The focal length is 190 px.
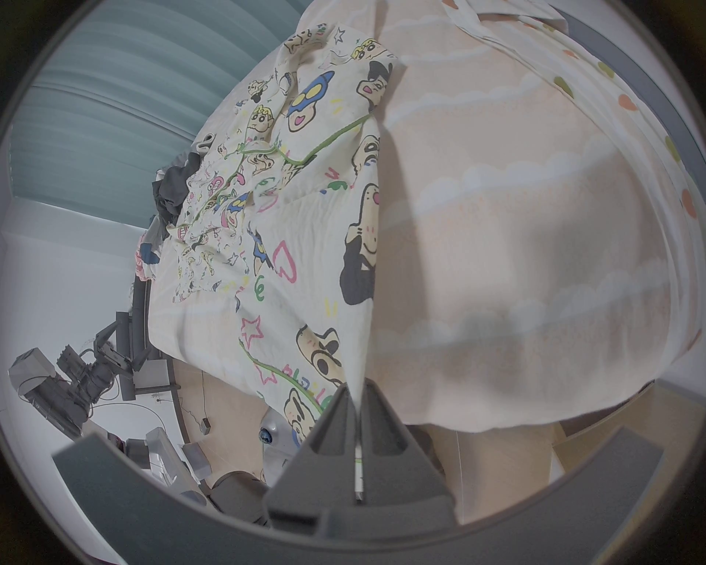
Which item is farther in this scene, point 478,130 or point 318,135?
point 318,135

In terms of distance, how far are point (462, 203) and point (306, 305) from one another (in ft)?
0.346

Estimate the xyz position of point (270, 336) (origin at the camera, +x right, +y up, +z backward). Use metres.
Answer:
(-0.059, -0.039, -0.126)

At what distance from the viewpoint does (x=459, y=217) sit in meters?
0.094

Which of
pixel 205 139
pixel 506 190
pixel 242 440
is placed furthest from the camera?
pixel 242 440

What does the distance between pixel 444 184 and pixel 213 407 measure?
1.852m

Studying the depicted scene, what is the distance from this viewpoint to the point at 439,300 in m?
0.101

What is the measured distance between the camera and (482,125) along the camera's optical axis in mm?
85

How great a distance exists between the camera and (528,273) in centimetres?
7.5

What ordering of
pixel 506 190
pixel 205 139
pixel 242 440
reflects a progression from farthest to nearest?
1. pixel 242 440
2. pixel 205 139
3. pixel 506 190

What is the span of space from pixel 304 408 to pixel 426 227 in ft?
0.446

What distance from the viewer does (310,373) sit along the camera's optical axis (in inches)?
4.12

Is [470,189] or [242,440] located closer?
[470,189]

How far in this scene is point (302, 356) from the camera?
0.108 meters

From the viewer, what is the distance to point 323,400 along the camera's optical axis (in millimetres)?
101

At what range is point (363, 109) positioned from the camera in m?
0.110

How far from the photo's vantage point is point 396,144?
0.372 feet

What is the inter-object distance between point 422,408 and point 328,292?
0.308 feet

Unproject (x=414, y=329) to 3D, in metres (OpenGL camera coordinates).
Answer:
(0.036, -0.028, -0.108)

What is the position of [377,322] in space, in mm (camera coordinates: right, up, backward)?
(16, -26, -120)

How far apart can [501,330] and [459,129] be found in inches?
4.89

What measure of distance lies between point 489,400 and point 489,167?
13.2 cm

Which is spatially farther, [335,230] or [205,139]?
[205,139]
